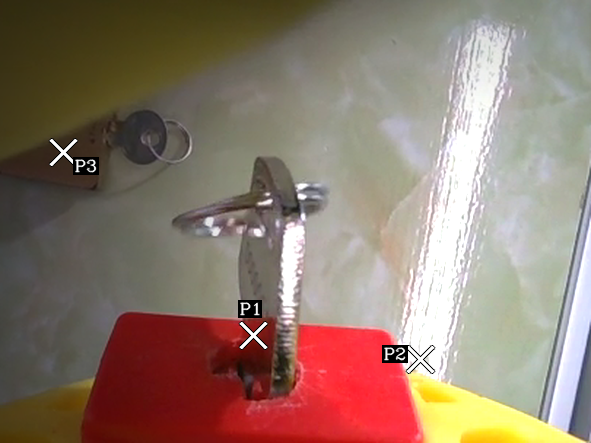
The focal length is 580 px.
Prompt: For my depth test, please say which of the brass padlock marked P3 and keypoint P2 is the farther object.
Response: Keypoint P2

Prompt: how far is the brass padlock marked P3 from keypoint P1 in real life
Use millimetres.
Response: 148 millimeters

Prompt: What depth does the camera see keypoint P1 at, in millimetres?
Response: 73 millimeters

